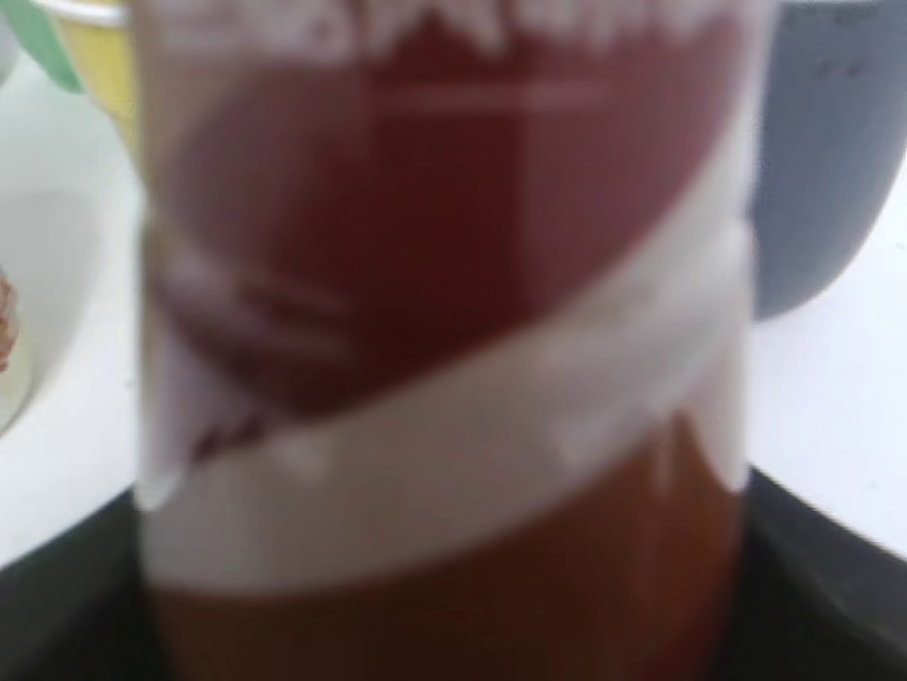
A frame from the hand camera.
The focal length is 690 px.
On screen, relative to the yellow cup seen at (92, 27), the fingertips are lower.
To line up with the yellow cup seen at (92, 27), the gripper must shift left.
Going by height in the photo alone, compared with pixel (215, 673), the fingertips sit higher.
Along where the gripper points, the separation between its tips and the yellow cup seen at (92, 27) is 42mm.
